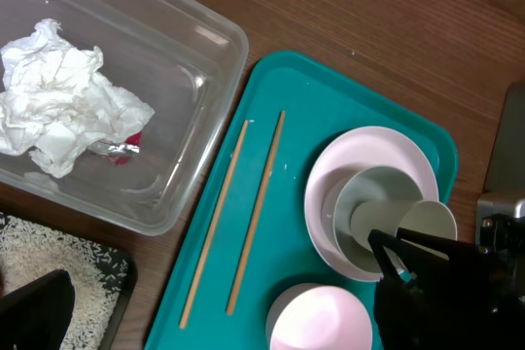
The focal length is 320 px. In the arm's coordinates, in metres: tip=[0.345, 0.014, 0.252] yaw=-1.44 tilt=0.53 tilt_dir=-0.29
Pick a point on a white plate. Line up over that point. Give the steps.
White plate: at (372, 146)
Spot straight below the gripper: (170, 213)
Gap right in the image ≈ 0.247 m
Gap up in the image ≈ 0.079 m
Image right, in the arm's axes = (cos(yaw), sin(yaw)) = (cos(-1.44), sin(-1.44)) = (0.130, -0.991)
Image up, in the arm's axes = (-sin(yaw), cos(yaw)) = (0.991, 0.130)
Move = gap right × image right + gap up × image up = 0.247 × (0.130, -0.991) + 0.079 × (0.991, 0.130) = (0.110, -0.235) m
New position = tip + move = (0.345, 0.014) + (0.110, -0.235) = (0.455, -0.221) m
Length of the move = √(0.110² + (-0.235)²) = 0.259 m
Lined up before moving (within 0.02 m)? 0.259 ≥ 0.02, so no
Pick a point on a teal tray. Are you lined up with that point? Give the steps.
Teal tray: at (332, 106)
Spot straight below the gripper: (170, 213)
Gap right in the image ≈ 0.196 m
Gap up in the image ≈ 0.127 m
Image right, in the arm's axes = (cos(yaw), sin(yaw)) = (cos(-1.44), sin(-1.44)) = (0.130, -0.991)
Image up, in the arm's axes = (-sin(yaw), cos(yaw)) = (0.991, 0.130)
Move = gap right × image right + gap up × image up = 0.196 × (0.130, -0.991) + 0.127 × (0.991, 0.130) = (0.151, -0.178) m
New position = tip + move = (0.345, 0.014) + (0.151, -0.178) = (0.496, -0.164) m
Length of the move = √(0.151² + (-0.178)²) = 0.233 m
Lined up (within 0.02 m)? 0.233 ≥ 0.02, so no
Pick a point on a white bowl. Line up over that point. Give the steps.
White bowl: at (318, 320)
Spot straight below the gripper: (170, 213)
Gap right in the image ≈ 0.175 m
Gap up in the image ≈ -0.129 m
Image right, in the arm's axes = (cos(yaw), sin(yaw)) = (cos(-1.44), sin(-1.44)) = (0.130, -0.991)
Image up, in the arm's axes = (-sin(yaw), cos(yaw)) = (0.991, 0.130)
Move = gap right × image right + gap up × image up = 0.175 × (0.130, -0.991) + (-0.129) × (0.991, 0.130) = (-0.105, -0.190) m
New position = tip + move = (0.345, 0.014) + (-0.105, -0.190) = (0.240, -0.176) m
Length of the move = √((-0.105)² + (-0.190)²) = 0.217 m
Lined up before moving (within 0.02 m)? 0.217 ≥ 0.02, so no
